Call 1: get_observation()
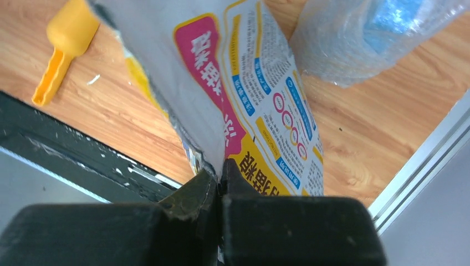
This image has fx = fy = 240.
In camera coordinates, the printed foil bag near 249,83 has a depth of 19.3 centimetres.
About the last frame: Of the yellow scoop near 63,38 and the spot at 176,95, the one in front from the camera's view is the spot at 176,95.
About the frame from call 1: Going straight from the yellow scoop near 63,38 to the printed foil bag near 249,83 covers 35.2 centimetres.
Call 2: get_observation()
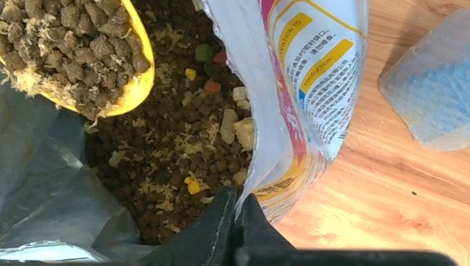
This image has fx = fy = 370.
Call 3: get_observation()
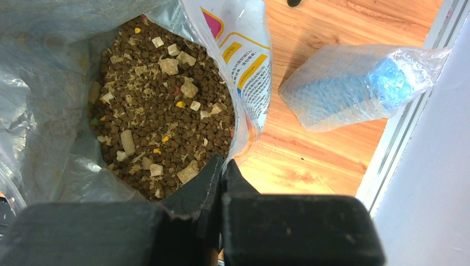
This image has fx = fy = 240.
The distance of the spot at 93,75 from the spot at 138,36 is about 7.1 centimetres.
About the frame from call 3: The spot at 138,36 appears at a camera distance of 28.0 centimetres.
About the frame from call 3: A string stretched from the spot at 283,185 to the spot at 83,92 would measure 34.1 centimetres.
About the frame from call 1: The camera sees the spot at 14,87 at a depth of 46.4 centimetres.
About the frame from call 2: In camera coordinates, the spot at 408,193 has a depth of 40.0 centimetres.
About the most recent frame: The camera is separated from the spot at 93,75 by 28.0 centimetres.
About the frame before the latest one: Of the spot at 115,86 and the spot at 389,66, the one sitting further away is the spot at 389,66.
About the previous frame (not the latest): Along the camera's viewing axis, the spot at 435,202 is 39.8 centimetres out.
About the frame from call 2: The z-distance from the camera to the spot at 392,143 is 39.6 centimetres.
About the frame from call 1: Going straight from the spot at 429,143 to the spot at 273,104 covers 32.7 centimetres.
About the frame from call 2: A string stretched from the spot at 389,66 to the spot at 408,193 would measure 14.0 centimetres.
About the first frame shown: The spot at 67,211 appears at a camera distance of 3.3 centimetres.
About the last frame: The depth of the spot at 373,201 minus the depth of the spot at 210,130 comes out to 21.5 centimetres.
